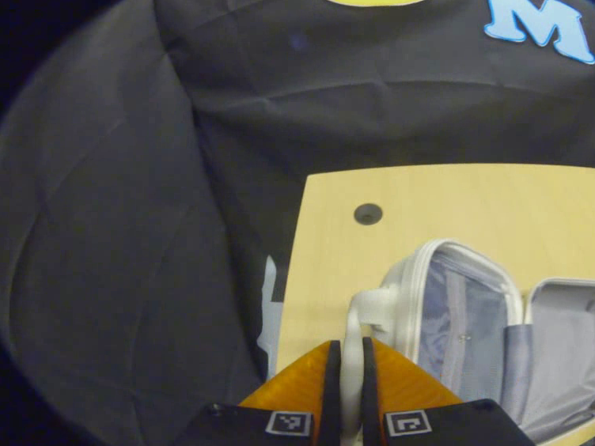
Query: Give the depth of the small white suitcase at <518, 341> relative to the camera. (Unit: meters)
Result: Depth: 0.211 m.
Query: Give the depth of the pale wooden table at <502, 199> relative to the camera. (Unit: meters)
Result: Depth: 0.465 m.
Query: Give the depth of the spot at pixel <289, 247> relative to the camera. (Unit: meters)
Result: Depth: 1.301 m.
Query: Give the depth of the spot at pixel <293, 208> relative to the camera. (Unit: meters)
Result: Depth: 1.093 m.
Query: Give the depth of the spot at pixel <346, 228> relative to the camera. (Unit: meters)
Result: Depth: 0.543 m.
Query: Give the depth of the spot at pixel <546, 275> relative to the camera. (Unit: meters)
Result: Depth: 0.307 m.
